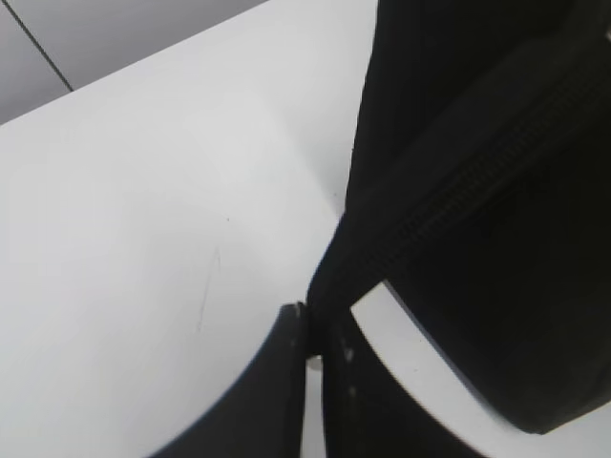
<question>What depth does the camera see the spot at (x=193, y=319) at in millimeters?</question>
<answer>258 mm</answer>
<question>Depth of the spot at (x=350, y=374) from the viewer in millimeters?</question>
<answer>85 mm</answer>
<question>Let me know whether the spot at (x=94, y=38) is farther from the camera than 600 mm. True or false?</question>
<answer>False</answer>
